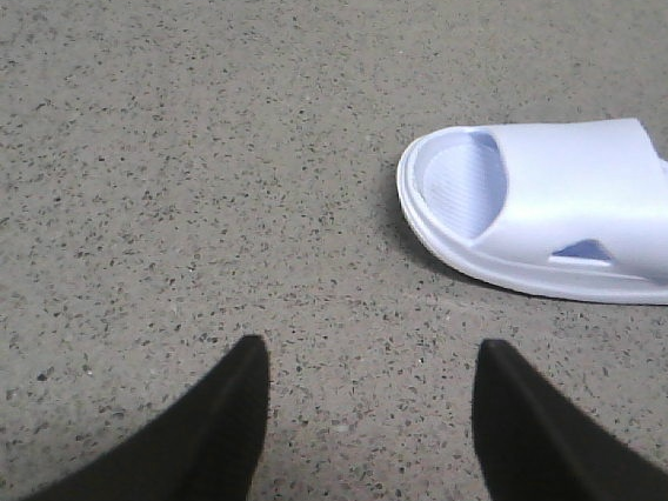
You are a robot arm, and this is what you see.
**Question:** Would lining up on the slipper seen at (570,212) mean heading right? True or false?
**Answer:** true

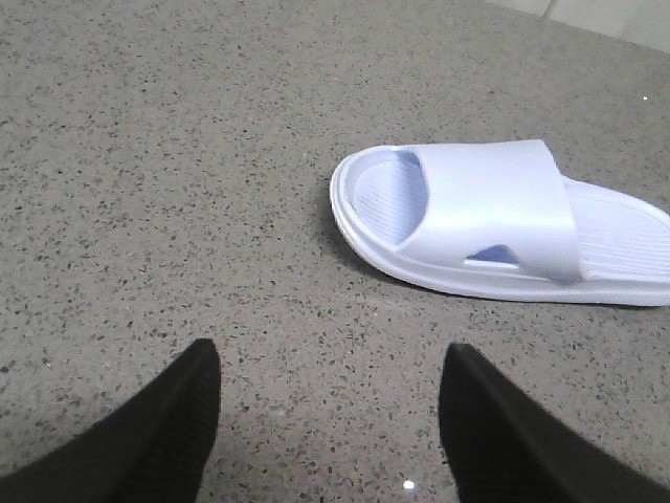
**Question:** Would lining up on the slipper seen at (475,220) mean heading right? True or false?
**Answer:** true

